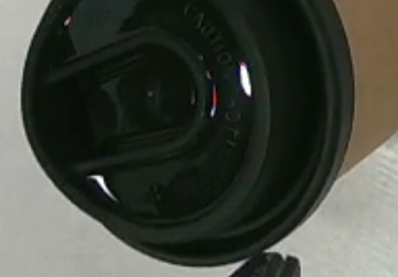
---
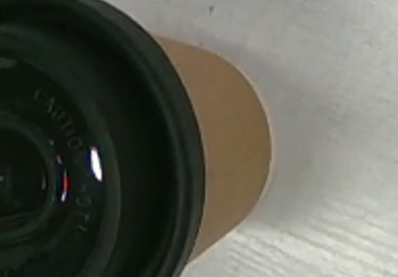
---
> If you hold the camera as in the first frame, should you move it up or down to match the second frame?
up
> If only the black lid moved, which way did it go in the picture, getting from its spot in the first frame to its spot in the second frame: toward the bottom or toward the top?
toward the bottom
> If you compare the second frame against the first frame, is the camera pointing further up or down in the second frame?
up
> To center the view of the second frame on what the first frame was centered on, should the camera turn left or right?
left
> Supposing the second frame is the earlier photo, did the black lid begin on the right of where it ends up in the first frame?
no
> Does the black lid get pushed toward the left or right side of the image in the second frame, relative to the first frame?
left
